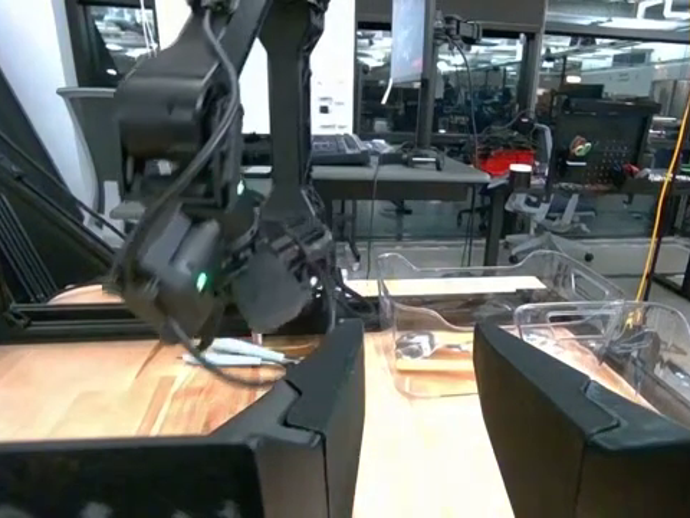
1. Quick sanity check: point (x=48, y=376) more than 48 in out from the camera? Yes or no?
No.
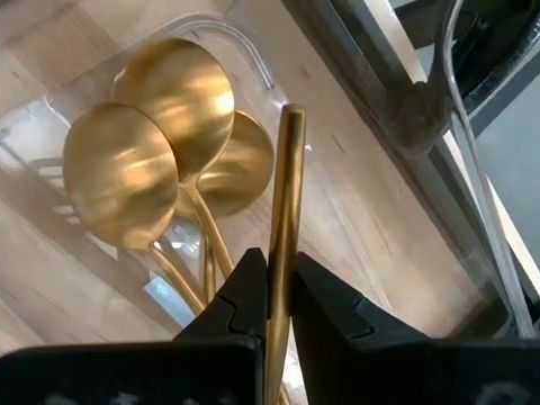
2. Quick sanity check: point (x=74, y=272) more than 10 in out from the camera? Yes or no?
No.
